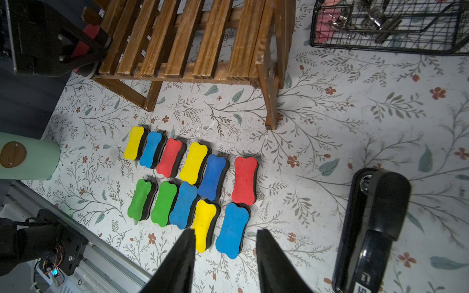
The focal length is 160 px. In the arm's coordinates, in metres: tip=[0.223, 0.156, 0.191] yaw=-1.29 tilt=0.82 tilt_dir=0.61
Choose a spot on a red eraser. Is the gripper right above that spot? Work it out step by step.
Red eraser: pixel (243, 195)
Spot straight below the gripper: (265, 213)
Error right in the image ≈ -0.031 m
Error up in the image ≈ 0.025 m
Image right, in the arm's axes = (cos(yaw), sin(yaw)) = (cos(-1.29), sin(-1.29)) = (0.277, -0.961)
Image up, in the arm's axes = (-sin(yaw), cos(yaw)) = (0.961, 0.277)
Move = error right × image right + error up × image up = -0.031 × (0.277, -0.961) + 0.025 × (0.961, 0.277) = (0.015, 0.037) m
Goal = tip + move = (0.223, 0.156) + (0.015, 0.037) = (0.238, 0.193) m
Length of the move = √(0.015² + 0.037²) = 0.040 m
Lined up (within 0.02 m)? 0.040 ≥ 0.02, so no
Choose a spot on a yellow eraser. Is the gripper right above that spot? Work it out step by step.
Yellow eraser: pixel (193, 168)
Spot straight below the gripper: (265, 213)
Error right in the image ≈ -0.127 m
Error up in the image ≈ 0.070 m
Image right, in the arm's axes = (cos(yaw), sin(yaw)) = (cos(-1.29), sin(-1.29)) = (0.277, -0.961)
Image up, in the arm's axes = (-sin(yaw), cos(yaw)) = (0.961, 0.277)
Move = error right × image right + error up × image up = -0.127 × (0.277, -0.961) + 0.070 × (0.961, 0.277) = (0.032, 0.141) m
Goal = tip + move = (0.223, 0.156) + (0.032, 0.141) = (0.255, 0.297) m
Length of the move = √(0.032² + 0.141²) = 0.145 m
Lined up (within 0.02 m)? 0.145 ≥ 0.02, so no
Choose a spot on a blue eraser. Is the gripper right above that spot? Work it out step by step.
Blue eraser: pixel (228, 243)
Spot straight below the gripper: (265, 213)
Error right in the image ≈ -0.058 m
Error up in the image ≈ -0.042 m
Image right, in the arm's axes = (cos(yaw), sin(yaw)) = (cos(-1.29), sin(-1.29)) = (0.277, -0.961)
Image up, in the arm's axes = (-sin(yaw), cos(yaw)) = (0.961, 0.277)
Move = error right × image right + error up × image up = -0.058 × (0.277, -0.961) + (-0.042) × (0.961, 0.277) = (-0.056, 0.044) m
Goal = tip + move = (0.223, 0.156) + (-0.056, 0.044) = (0.167, 0.200) m
Length of the move = √((-0.056)² + 0.044²) = 0.071 m
Lined up (within 0.02 m)? 0.071 ≥ 0.02, so no
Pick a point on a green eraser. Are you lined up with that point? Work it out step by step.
Green eraser: pixel (165, 202)
Spot straight below the gripper: (265, 213)
Error right in the image ≈ -0.182 m
Error up in the image ≈ 0.014 m
Image right, in the arm's axes = (cos(yaw), sin(yaw)) = (cos(-1.29), sin(-1.29)) = (0.277, -0.961)
Image up, in the arm's axes = (-sin(yaw), cos(yaw)) = (0.961, 0.277)
Move = error right × image right + error up × image up = -0.182 × (0.277, -0.961) + 0.014 × (0.961, 0.277) = (-0.037, 0.179) m
Goal = tip + move = (0.223, 0.156) + (-0.037, 0.179) = (0.186, 0.335) m
Length of the move = √((-0.037)² + 0.179²) = 0.183 m
Lined up (within 0.02 m)? 0.183 ≥ 0.02, so no
